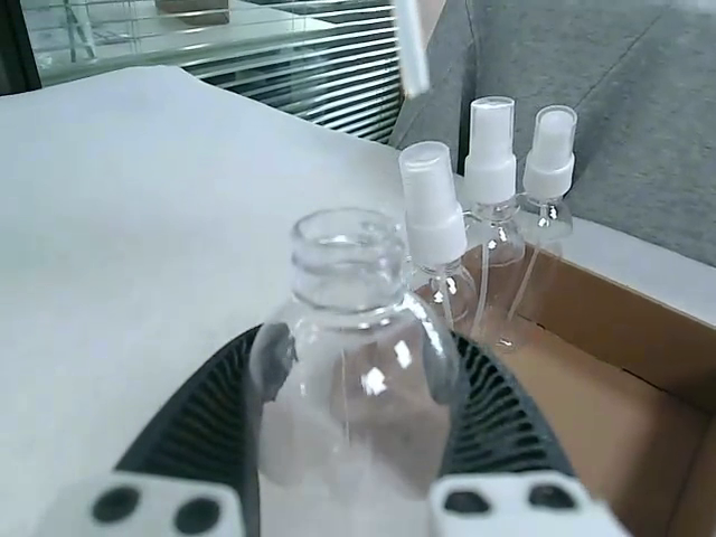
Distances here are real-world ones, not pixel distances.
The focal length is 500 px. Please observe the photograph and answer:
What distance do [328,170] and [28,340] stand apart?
0.325 metres

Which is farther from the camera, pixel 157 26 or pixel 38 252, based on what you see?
pixel 157 26

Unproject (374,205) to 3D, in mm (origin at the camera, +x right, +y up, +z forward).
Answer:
(6, 61, 480)

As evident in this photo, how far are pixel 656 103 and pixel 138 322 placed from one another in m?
0.413

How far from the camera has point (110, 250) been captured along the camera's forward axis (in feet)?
1.223

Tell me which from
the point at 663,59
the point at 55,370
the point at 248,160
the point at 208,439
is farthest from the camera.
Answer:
the point at 248,160

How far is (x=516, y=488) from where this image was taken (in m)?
0.076

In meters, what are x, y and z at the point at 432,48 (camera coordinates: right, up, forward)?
(0.063, 0.216, 0.496)

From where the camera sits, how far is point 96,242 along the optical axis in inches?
14.91

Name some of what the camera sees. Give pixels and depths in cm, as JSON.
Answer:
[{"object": "open bottle", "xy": [351, 369], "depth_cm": 10.1}]

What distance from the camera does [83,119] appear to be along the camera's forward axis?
561 mm

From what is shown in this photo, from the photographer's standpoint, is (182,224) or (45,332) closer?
(45,332)

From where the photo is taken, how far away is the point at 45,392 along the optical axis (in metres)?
0.266

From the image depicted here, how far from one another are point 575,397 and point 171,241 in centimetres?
30.8

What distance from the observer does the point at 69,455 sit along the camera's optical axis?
0.241 metres

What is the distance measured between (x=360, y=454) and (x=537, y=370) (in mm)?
243

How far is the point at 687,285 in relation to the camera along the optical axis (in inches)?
16.45

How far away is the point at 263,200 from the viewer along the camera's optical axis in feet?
1.532
